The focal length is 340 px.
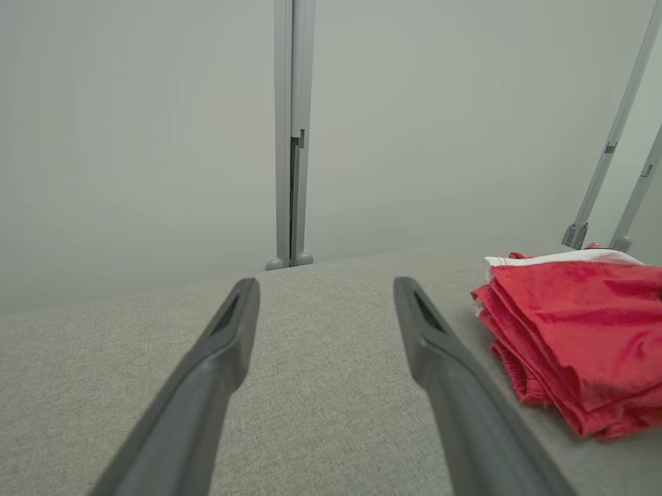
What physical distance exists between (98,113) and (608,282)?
25.11 inches

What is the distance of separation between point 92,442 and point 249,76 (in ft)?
1.719

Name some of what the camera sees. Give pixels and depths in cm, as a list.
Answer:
- garment (589,331): 24.6 cm

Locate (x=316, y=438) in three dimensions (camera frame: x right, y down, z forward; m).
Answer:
(-0.008, 0.117, 0.209)

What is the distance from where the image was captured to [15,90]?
42.1 centimetres

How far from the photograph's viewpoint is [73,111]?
460mm

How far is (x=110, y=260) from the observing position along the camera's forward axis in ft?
1.876

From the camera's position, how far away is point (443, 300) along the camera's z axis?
0.361 metres

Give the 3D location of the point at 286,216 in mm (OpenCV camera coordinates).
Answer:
(-90, -63, 695)

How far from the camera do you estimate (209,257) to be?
650 millimetres

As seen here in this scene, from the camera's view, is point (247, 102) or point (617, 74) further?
point (617, 74)

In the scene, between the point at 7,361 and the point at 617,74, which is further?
the point at 617,74

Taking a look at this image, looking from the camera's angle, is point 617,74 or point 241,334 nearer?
point 241,334

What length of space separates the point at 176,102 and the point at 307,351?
445mm

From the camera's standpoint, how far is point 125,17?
0.439m

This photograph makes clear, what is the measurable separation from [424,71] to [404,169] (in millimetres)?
200

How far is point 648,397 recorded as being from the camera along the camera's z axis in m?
0.205

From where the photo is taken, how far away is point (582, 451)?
21.2 centimetres
